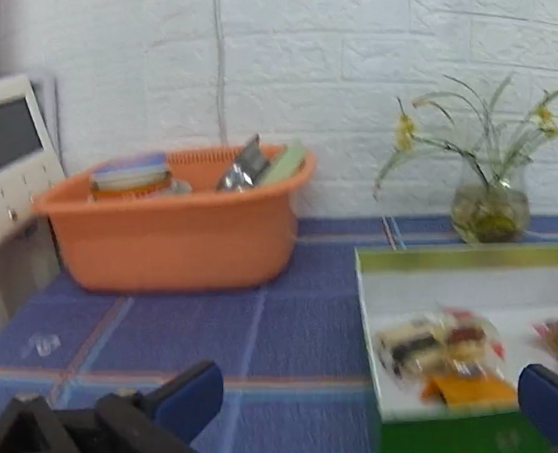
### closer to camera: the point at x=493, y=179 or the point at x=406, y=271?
the point at x=406, y=271

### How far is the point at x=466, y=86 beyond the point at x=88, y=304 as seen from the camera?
around 12.3 cm

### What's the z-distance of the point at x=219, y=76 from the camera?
around 64.7 cm

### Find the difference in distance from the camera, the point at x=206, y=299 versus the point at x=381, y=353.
around 13.2 cm

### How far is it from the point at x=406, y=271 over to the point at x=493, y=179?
around 23.9 cm

